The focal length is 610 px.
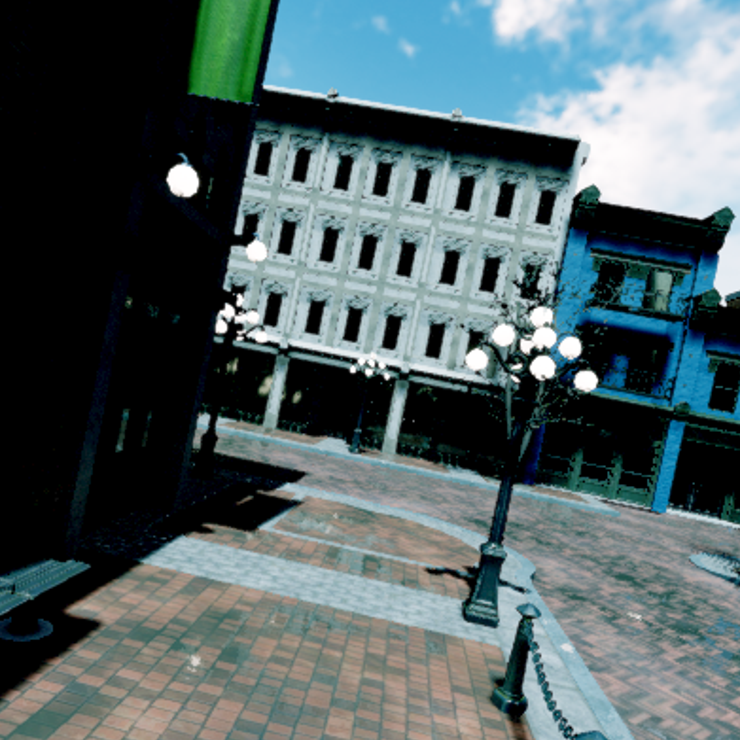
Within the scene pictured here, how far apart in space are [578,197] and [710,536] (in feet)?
42.6

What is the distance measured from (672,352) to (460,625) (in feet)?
66.6

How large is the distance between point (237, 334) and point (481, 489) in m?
11.4

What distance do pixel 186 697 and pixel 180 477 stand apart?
5.21m

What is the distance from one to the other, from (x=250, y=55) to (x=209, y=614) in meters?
5.53

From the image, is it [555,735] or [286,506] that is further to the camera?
[286,506]

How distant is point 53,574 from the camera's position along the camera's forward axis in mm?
4354

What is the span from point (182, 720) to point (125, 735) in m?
0.39

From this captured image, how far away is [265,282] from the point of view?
25.1m

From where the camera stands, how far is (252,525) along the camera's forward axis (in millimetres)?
9143

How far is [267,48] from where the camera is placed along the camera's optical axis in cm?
944

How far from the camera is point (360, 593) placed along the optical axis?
702 centimetres

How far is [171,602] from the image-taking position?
5.69 m

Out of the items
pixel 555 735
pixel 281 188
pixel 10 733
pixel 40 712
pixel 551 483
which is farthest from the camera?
pixel 281 188

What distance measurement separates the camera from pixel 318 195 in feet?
82.1

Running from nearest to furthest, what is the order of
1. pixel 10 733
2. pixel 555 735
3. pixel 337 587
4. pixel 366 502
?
1. pixel 10 733
2. pixel 555 735
3. pixel 337 587
4. pixel 366 502

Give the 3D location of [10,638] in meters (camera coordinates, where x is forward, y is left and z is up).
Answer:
(4.34, 2.68, -2.00)

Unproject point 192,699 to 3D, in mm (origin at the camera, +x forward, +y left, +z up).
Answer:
(4152, 1266, -2345)

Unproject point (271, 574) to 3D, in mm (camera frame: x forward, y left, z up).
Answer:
(7030, 1171, -2433)

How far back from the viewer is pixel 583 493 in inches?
923

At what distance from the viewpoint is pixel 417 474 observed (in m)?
20.5

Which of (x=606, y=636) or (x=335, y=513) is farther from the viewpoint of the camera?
(x=335, y=513)

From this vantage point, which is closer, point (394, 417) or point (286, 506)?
point (286, 506)
